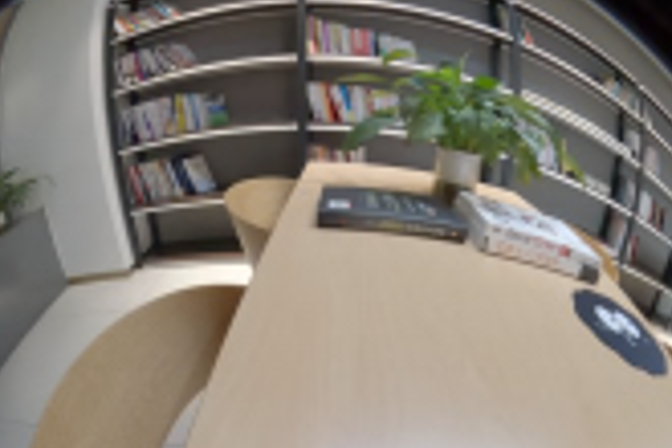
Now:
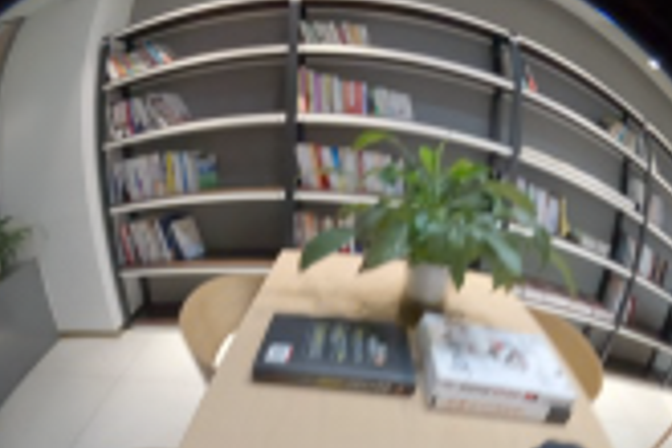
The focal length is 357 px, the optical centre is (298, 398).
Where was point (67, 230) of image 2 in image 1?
[75, 175]
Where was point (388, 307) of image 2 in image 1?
[424, 190]
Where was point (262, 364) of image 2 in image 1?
[326, 209]
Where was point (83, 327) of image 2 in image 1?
[93, 271]
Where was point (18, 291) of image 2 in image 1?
[24, 242]
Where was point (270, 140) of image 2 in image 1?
[280, 81]
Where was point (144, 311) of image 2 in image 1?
[154, 251]
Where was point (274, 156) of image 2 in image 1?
[284, 96]
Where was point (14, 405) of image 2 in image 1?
[24, 352]
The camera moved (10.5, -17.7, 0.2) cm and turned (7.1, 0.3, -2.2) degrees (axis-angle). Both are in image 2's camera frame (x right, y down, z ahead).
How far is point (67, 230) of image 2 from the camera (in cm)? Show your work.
In image 1: (75, 175)
Lens distortion: too large to triangulate
Estimated depth ≈ 166.7 cm
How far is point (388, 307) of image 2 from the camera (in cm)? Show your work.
In image 1: (424, 190)
Lens distortion: too large to triangulate
Estimated depth ≈ 75.8 cm
